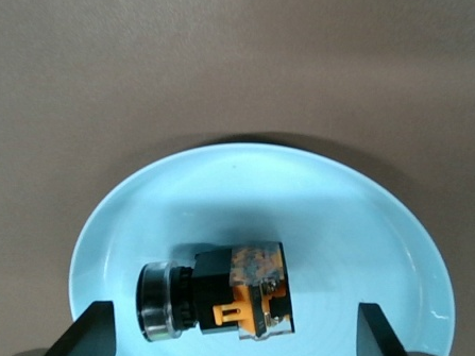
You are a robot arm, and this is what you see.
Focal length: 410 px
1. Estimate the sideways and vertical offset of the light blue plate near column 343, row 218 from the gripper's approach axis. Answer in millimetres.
right 47 millimetres and up 38 millimetres
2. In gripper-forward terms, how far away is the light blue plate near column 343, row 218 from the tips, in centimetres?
2.6 centimetres
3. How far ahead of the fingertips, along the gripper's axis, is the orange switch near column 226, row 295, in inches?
0.3 inches
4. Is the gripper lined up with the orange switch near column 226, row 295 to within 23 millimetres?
yes
